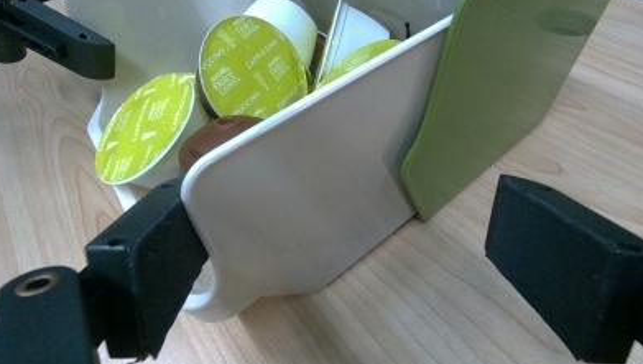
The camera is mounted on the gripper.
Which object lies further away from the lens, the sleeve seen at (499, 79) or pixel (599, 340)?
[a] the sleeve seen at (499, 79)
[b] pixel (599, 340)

a

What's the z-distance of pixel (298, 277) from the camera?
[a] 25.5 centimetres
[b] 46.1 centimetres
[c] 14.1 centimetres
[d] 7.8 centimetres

c

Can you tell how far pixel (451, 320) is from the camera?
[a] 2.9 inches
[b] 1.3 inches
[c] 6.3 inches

c

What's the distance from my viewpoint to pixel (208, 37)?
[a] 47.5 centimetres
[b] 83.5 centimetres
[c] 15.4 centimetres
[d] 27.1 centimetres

c

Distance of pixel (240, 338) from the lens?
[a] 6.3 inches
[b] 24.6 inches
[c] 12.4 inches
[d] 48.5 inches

a

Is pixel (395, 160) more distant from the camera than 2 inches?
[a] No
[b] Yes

b

